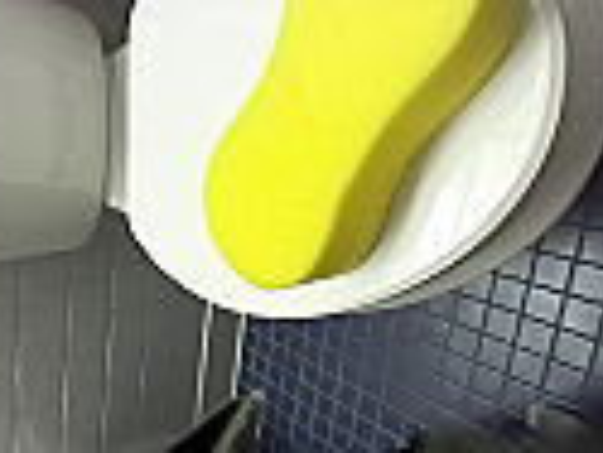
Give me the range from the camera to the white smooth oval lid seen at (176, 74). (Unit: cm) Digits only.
46.6

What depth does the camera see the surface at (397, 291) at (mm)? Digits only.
273

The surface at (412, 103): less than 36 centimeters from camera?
Yes.

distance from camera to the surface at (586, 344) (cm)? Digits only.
56.9

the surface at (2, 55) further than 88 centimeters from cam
No.

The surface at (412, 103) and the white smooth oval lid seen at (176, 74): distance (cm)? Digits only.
33.9

